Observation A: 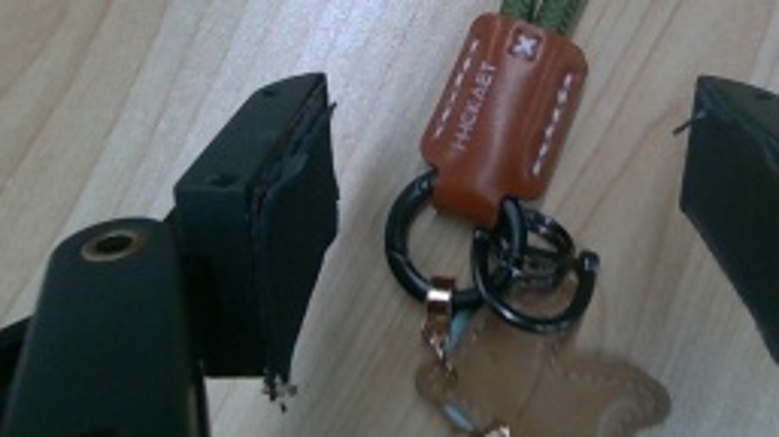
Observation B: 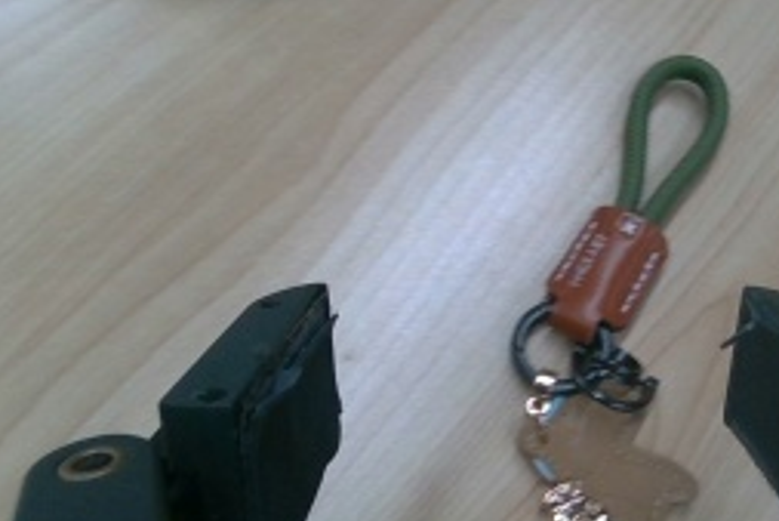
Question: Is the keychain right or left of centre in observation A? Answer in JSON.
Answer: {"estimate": "right"}

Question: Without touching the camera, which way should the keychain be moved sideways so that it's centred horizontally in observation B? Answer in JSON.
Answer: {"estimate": "left"}

